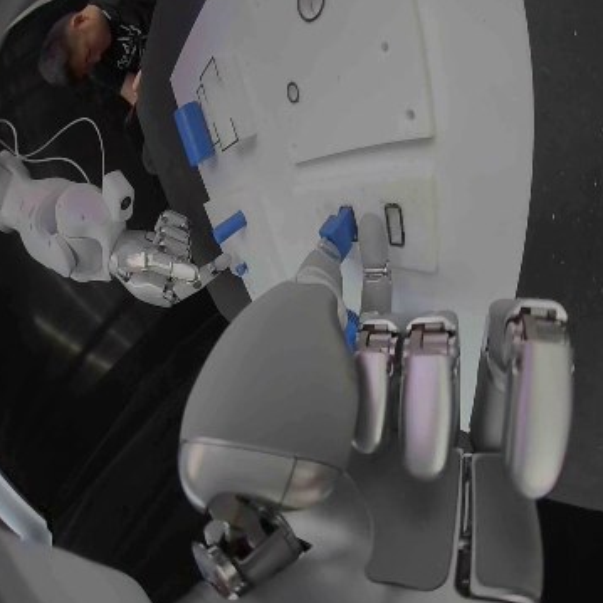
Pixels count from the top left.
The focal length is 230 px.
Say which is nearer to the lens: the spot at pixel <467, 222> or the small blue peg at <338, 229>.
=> The spot at pixel <467, 222>
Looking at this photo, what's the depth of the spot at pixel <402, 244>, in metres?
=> 0.135 m
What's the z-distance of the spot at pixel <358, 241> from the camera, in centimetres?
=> 15.2 cm
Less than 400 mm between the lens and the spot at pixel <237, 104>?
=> Yep
